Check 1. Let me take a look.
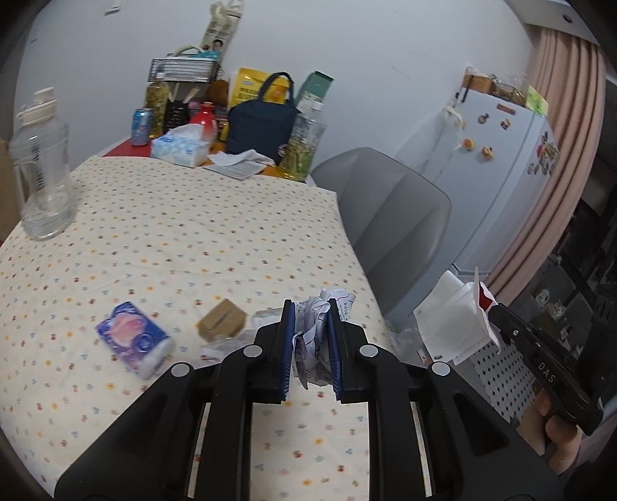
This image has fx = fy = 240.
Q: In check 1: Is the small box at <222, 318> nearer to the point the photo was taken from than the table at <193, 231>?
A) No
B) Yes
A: B)
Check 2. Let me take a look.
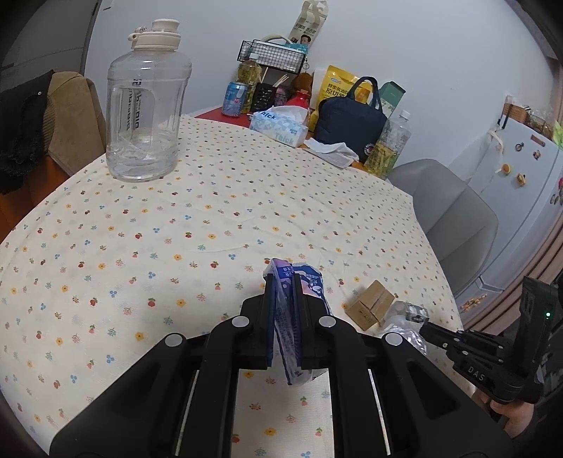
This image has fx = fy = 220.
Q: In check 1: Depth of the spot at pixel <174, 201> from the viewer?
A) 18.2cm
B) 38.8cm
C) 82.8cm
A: B)
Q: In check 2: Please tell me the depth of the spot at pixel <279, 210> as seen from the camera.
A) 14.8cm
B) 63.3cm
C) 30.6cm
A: C)
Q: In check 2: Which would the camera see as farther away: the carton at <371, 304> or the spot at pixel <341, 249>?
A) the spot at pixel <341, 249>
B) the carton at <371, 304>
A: A)
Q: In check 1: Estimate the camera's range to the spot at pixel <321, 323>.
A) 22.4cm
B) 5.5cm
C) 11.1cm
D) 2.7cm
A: C)
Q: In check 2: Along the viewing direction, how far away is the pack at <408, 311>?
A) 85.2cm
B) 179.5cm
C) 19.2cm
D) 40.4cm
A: C)
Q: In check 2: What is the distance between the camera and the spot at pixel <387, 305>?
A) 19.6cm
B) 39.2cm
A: A)
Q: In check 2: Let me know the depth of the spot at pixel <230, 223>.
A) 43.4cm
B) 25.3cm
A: B)
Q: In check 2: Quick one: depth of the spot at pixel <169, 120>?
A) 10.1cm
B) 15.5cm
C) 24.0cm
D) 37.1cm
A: C)
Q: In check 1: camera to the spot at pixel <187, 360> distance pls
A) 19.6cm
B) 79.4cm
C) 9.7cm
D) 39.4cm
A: A)
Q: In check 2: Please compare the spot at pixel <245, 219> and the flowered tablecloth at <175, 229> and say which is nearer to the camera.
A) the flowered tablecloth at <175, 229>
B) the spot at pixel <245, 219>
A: A)
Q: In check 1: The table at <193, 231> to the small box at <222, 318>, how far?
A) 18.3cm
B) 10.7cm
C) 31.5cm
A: A)
